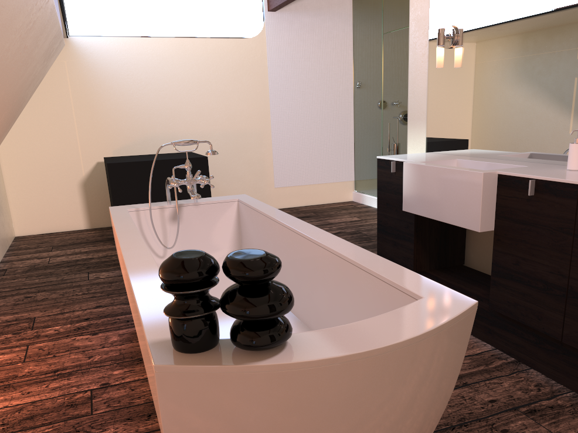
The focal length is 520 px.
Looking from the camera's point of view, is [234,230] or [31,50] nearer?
[31,50]

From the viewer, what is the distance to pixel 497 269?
7.67ft

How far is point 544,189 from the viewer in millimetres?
2042

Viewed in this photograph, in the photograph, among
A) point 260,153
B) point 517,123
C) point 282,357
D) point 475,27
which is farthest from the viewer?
point 260,153

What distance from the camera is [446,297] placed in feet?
4.36

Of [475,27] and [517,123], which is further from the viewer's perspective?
[475,27]

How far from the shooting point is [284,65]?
6009 mm

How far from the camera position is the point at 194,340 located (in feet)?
3.47

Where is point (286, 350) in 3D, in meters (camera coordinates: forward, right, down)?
(1.07, -0.01, 0.28)

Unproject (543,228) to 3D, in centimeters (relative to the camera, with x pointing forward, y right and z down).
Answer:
(207, 101, 5)

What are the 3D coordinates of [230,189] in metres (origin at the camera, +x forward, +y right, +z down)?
(6.03, -0.68, -0.31)

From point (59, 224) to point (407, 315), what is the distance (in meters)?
5.01

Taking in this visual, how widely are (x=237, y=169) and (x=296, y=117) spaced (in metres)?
0.94

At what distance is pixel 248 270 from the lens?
3.29 feet

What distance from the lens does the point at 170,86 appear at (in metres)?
5.60

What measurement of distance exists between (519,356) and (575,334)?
15.2 inches

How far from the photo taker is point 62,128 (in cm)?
529

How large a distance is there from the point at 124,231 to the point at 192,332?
4.38ft

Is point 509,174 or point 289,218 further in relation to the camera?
point 289,218

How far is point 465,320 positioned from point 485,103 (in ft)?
6.15

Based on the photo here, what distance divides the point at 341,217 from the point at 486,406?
3728 millimetres

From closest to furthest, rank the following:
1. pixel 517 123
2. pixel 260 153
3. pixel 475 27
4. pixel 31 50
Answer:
pixel 31 50
pixel 517 123
pixel 475 27
pixel 260 153

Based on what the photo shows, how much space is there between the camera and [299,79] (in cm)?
610
